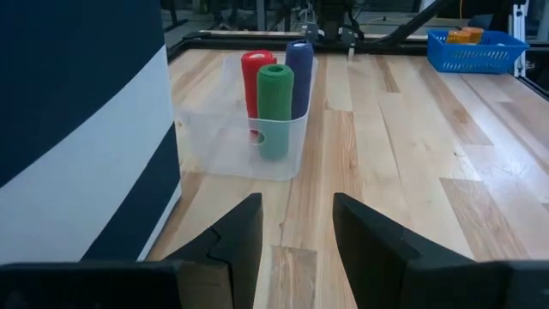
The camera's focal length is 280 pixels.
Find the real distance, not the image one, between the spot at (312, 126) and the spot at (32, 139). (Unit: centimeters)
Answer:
35.0 centimeters
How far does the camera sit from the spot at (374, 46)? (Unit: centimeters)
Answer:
69.0 centimeters
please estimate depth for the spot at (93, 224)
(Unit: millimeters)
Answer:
150 millimeters
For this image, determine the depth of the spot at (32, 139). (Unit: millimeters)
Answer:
104 millimeters
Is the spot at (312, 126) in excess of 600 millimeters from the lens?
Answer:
No
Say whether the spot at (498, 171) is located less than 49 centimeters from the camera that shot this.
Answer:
Yes
